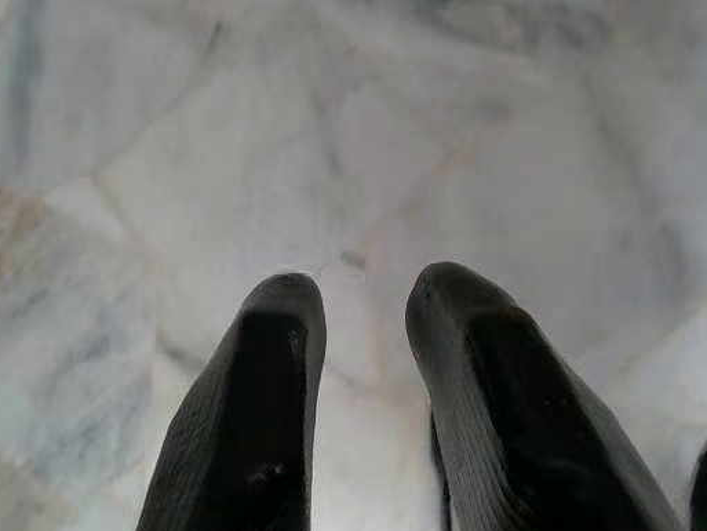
Q1. Please tell me the depth of the point at column 183, row 7 as seen from the camera. (Unit: centimeters) Number only.
A1. 83.0

Q2. Tell me the distance between the camera and the point at column 651, row 35. (Unit: centimeters) Number only.
A2. 81.2

Q3. Give me the range from the camera to the point at column 58, row 185. (Unit: centimeters) Number only.
A3. 81.8

